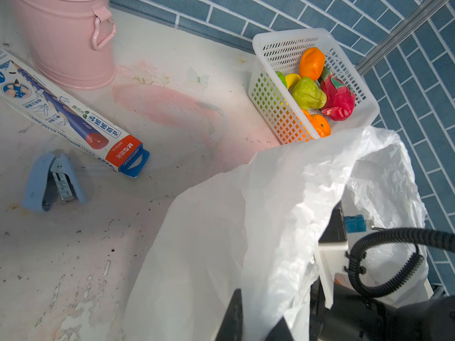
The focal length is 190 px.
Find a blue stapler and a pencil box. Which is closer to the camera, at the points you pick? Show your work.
Blue stapler: at (52, 182), depth ≈ 22.1 cm
Pencil box: at (64, 113), depth ≈ 24.4 cm
Depths: 22.1 < 24.4
Answer: blue stapler
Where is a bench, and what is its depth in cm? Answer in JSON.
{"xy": [162, 57], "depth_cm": 36.4}
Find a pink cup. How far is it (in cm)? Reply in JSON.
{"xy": [67, 42], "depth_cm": 21.9}
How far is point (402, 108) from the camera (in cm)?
63.4
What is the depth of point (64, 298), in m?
0.203
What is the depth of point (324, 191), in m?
0.085
